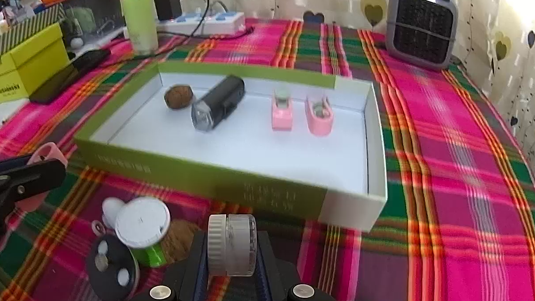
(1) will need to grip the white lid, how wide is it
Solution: 0.8 inches, roughly.
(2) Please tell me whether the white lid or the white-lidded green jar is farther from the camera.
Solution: Farther: the white-lidded green jar
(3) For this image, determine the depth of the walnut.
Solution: 5.7 inches, roughly.
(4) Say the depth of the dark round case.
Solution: Close to 5.7 inches.
